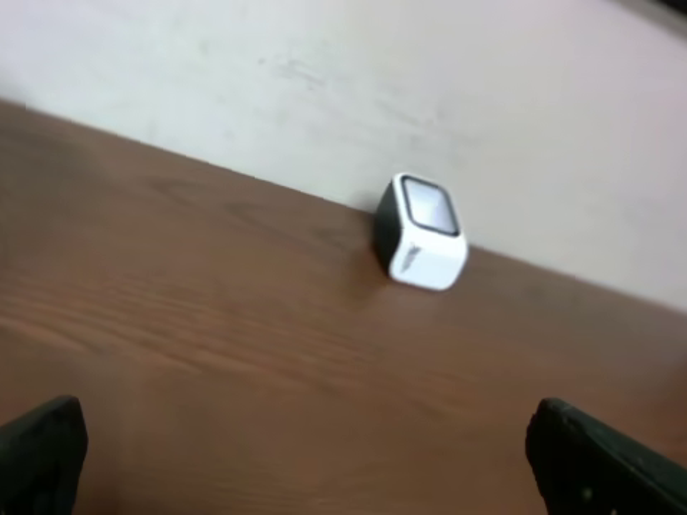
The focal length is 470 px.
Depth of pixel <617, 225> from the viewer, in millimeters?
Estimated at 764 millimeters.
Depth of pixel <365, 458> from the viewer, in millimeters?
Estimated at 313 millimeters.
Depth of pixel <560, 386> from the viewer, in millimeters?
Estimated at 494 millimeters.
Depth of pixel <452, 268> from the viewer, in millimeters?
Estimated at 540 millimeters.
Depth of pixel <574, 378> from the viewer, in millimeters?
Estimated at 521 millimeters.
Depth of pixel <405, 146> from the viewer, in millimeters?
Estimated at 622 millimeters.
